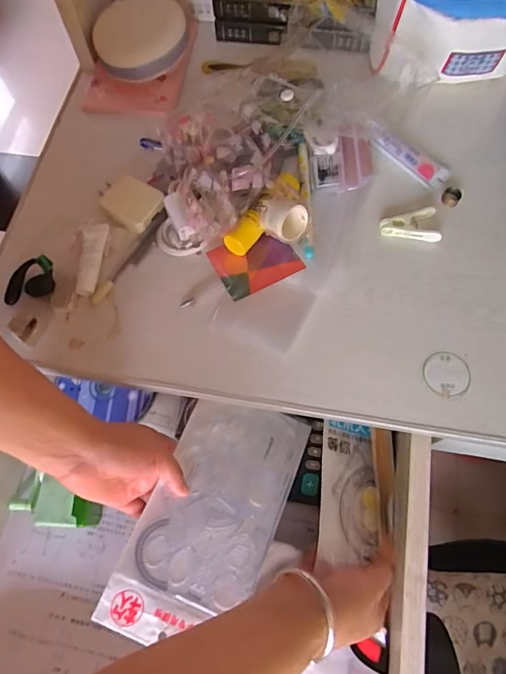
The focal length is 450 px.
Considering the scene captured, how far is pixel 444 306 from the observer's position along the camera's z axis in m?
0.424

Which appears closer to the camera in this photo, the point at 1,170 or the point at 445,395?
the point at 445,395

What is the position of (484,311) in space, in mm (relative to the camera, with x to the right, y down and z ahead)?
(217, -24, 423)

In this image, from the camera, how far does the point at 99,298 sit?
435 mm

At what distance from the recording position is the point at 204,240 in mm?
431

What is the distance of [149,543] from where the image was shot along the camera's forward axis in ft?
1.327

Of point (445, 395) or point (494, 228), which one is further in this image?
point (494, 228)

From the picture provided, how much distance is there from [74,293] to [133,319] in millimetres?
61

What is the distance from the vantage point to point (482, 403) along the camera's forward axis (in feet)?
1.263

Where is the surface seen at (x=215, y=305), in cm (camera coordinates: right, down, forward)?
(-3.5, -2.9, 42.3)

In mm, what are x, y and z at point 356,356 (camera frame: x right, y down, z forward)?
(94, 18, 406)

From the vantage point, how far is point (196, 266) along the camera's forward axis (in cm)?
44.4

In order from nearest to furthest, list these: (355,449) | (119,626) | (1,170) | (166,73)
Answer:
(119,626) < (355,449) < (166,73) < (1,170)

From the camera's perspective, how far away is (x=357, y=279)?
16.98 inches

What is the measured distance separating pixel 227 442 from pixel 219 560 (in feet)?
0.351

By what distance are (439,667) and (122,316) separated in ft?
1.671

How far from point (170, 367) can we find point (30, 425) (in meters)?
0.121

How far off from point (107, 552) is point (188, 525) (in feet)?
0.412

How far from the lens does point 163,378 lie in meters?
0.402

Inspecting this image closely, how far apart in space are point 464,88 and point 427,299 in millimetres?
279

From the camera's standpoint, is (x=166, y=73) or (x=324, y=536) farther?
(x=166, y=73)

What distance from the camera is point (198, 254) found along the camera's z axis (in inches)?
17.35

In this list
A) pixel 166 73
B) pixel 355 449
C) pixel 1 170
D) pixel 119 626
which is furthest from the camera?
pixel 1 170
